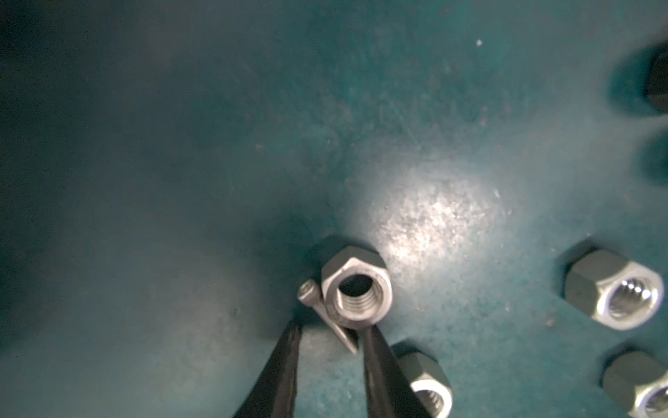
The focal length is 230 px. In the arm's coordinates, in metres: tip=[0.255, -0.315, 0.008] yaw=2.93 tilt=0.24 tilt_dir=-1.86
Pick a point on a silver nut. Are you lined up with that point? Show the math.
Silver nut: at (356, 289)
Going straight down, the gripper lands at: (328, 334)
Error right in the image ≈ 0.011 m
Error up in the image ≈ 0.020 m
Image right, in the arm's axes = (cos(yaw), sin(yaw)) = (cos(2.93), sin(2.93)) = (-0.978, 0.210)
Image up, in the arm's axes = (-sin(yaw), cos(yaw)) = (-0.210, -0.978)
Move = error right * image right + error up * image up = 0.011 * (-0.978, 0.210) + 0.020 * (-0.210, -0.978) = (-0.015, -0.017) m
New position = tip + move = (0.255, -0.315) + (-0.015, -0.017) = (0.240, -0.332) m
Distance to move = sqrt((-0.015)^2 + (-0.017)^2) = 0.023 m
Lined up (within 0.02 m)? 0.023 >= 0.02, so no
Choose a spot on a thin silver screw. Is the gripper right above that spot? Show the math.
Thin silver screw: at (327, 318)
Going straight down, the gripper lands at: (328, 334)
Error right in the image ≈ 0.000 m
Error up in the image ≈ 0.010 m
Image right, in the arm's axes = (cos(yaw), sin(yaw)) = (cos(2.93), sin(2.93)) = (-0.978, 0.210)
Image up, in the arm's axes = (-sin(yaw), cos(yaw)) = (-0.210, -0.978)
Move = error right * image right + error up * image up = 0.000 * (-0.978, 0.210) + 0.010 * (-0.210, -0.978) = (-0.002, -0.010) m
New position = tip + move = (0.255, -0.315) + (-0.002, -0.010) = (0.253, -0.325) m
Distance to move = sqrt((-0.002)^2 + (-0.010)^2) = 0.010 m
Lined up (within 0.02 m)? 0.010 < 0.02, so yes
